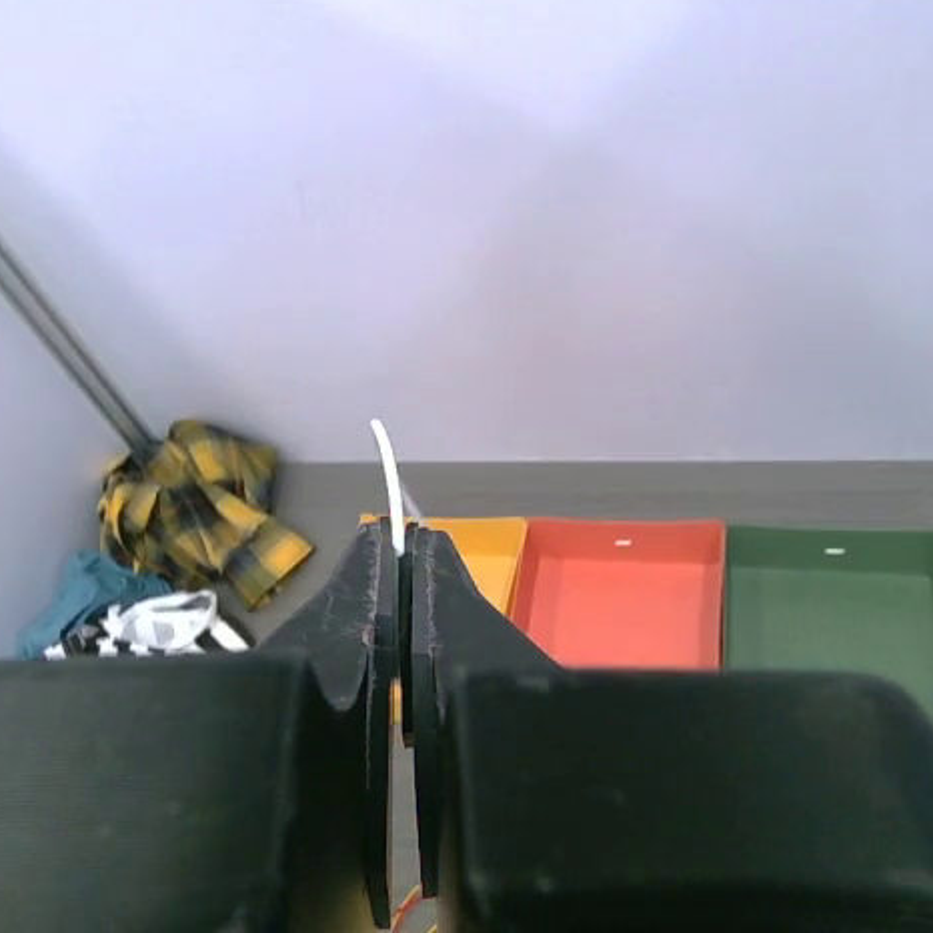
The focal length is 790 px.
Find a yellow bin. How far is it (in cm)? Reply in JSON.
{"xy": [489, 543], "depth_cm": 81.7}
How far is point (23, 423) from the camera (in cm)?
90.3
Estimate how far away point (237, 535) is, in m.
0.899
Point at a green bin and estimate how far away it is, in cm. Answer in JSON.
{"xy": [853, 601], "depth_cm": 68.8}
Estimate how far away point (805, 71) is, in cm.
52.5
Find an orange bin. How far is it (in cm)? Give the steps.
Pixel: (613, 593)
Edge pixels: (515, 592), (721, 595)
Span in pixels = √((721 - 515)² + (595 - 592)²) = 206 px
Actual span ≈ 19.2 cm
Depth = focal length × actual span / span in pixels = 790 × 19.2 / 206 = 73.6 cm
